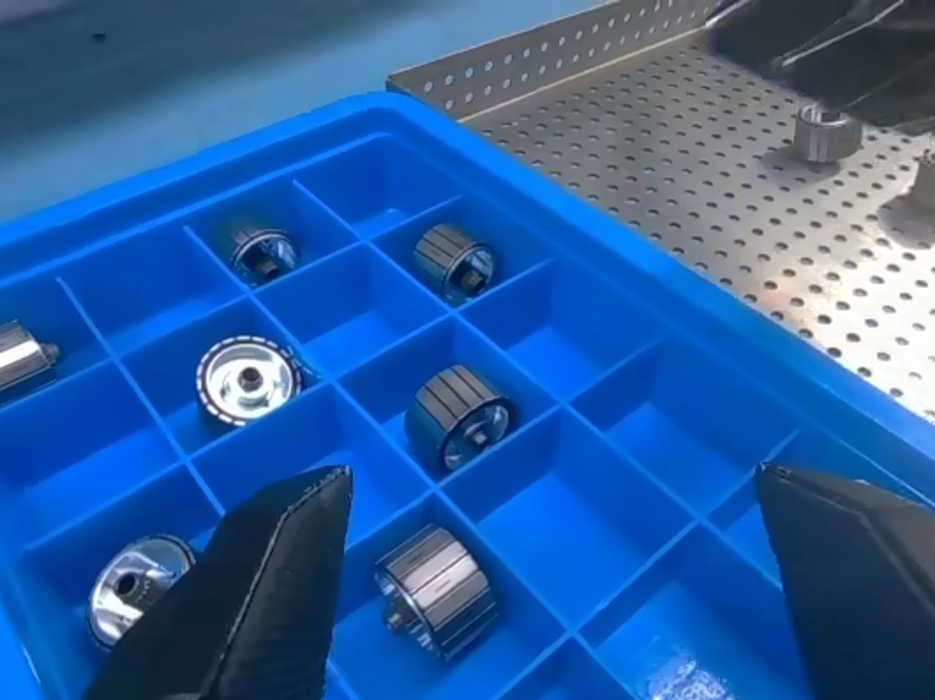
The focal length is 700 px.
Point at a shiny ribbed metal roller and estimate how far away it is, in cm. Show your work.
Location: (434, 589)
Endpoints: (397, 547), (469, 643)
Apparent size = sqrt((469 - 397)**2 + (643 - 547)**2) = 120 px
True size ~ 3.3 cm
Distance = focal length * true size / apparent size = 700 * 3.3 / 120 = 19.2 cm
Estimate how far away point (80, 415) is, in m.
0.227
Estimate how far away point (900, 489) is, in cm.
19.6
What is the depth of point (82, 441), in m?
0.231
